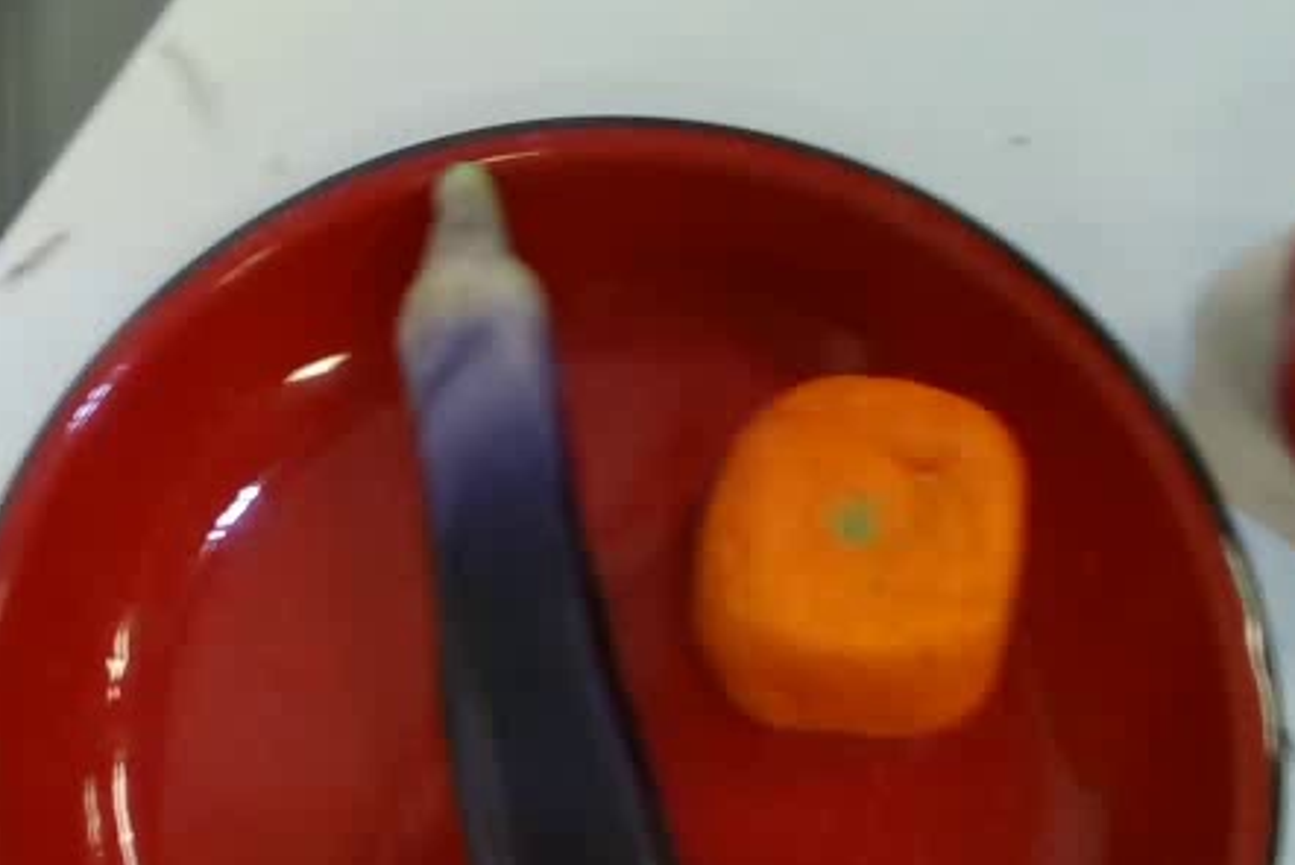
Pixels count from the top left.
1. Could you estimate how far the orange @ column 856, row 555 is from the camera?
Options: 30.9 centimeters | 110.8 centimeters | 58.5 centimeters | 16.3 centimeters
30.9 centimeters
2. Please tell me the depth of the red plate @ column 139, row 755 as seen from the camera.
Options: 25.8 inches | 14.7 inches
14.7 inches
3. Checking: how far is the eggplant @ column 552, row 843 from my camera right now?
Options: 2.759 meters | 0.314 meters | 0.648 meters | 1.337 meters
0.314 meters
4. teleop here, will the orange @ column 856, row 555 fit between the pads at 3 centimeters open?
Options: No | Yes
No
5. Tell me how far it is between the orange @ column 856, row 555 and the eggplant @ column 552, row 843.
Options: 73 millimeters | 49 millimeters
73 millimeters
